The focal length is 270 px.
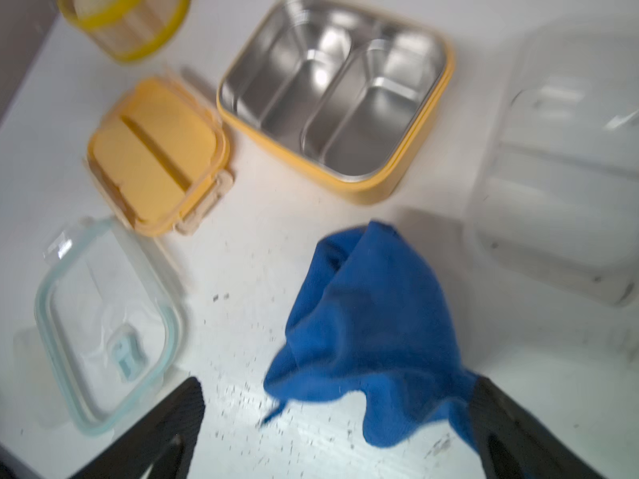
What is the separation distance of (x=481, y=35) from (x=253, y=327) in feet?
1.21

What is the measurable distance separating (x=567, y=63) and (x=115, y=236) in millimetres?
531

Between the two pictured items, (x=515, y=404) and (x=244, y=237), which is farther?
(x=244, y=237)

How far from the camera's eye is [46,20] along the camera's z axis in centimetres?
55.3

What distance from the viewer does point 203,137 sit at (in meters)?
0.35

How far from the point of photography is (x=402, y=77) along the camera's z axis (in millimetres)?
278

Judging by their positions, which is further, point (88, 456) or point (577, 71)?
point (88, 456)

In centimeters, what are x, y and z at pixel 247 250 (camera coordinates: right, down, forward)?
(-7.7, 1.1, 29.5)

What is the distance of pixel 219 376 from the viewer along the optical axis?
0.27 meters

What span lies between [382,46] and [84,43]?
53.1 centimetres

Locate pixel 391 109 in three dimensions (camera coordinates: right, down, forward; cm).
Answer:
(7.8, -13.1, 28.5)

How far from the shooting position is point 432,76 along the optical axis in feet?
0.79

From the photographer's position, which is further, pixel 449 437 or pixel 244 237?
pixel 244 237

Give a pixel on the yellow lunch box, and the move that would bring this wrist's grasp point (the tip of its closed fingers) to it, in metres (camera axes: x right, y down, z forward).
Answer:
[339,90], offset (0.016, -0.196, 0.186)

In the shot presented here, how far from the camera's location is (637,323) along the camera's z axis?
0.19 m

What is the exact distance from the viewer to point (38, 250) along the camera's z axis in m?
0.39

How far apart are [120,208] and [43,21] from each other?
52.1cm

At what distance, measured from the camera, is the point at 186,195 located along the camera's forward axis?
310 millimetres
